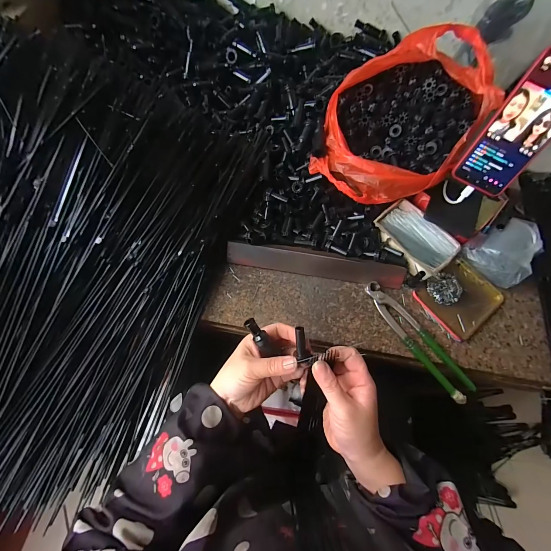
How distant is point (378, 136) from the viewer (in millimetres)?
457

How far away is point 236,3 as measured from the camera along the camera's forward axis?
573mm

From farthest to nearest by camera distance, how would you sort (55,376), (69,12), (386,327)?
(69,12), (386,327), (55,376)

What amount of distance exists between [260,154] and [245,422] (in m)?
0.465

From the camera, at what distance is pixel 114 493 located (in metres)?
0.262

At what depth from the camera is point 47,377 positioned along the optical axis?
0.329 metres

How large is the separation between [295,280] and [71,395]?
1.097ft

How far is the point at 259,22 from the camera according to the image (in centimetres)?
55.7

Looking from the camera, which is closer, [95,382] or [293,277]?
[95,382]

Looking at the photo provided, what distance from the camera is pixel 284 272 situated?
1.446 feet

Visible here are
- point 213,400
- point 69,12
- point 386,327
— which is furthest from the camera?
point 69,12

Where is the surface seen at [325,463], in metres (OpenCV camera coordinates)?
(0.072, 0.272, 0.389)

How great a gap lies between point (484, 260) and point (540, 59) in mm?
262

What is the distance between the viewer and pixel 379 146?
455mm

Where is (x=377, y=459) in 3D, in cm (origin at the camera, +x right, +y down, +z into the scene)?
(10.2, 18.2, 26.6)

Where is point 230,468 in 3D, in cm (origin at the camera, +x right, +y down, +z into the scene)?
(-4.7, 20.4, 28.5)

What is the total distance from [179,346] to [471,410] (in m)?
1.222

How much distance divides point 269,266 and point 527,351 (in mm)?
416

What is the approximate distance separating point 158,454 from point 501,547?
33.3cm

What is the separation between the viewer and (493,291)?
1.453 feet

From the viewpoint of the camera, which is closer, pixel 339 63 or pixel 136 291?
pixel 136 291

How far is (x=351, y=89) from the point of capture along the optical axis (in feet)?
1.514
